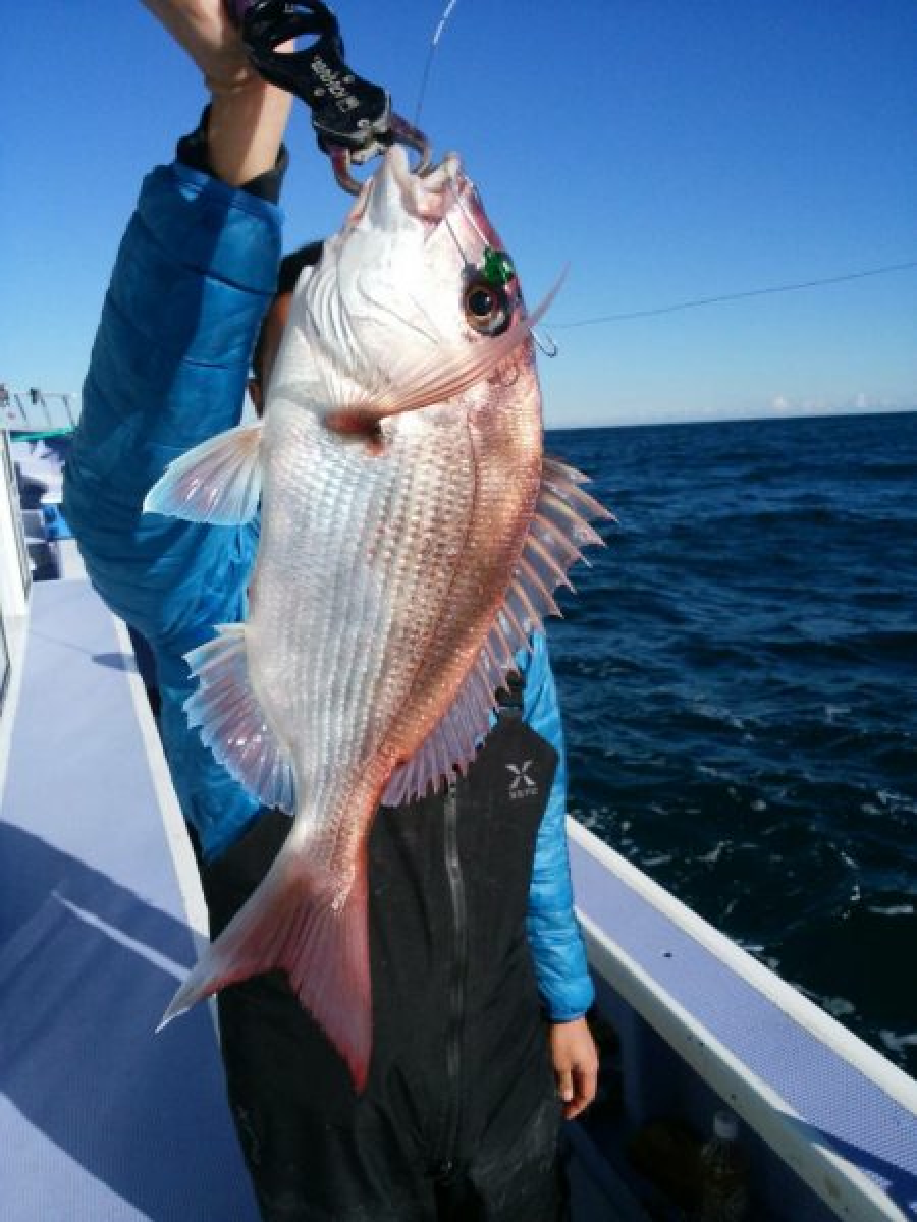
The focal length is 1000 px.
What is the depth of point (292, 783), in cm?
89.3
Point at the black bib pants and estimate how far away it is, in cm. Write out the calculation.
Location: (424, 1021)
Endpoints: (363, 1220), (514, 699)
Size in pixels = √((514 - 363)² + (1220 - 699)²) = 542 px
Physical size ≈ 58.0 cm
Depth = focal length · physical size / size in pixels = 1000 · 58.0 / 542 = 107.0 cm
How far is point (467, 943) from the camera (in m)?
1.088
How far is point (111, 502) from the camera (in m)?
0.861
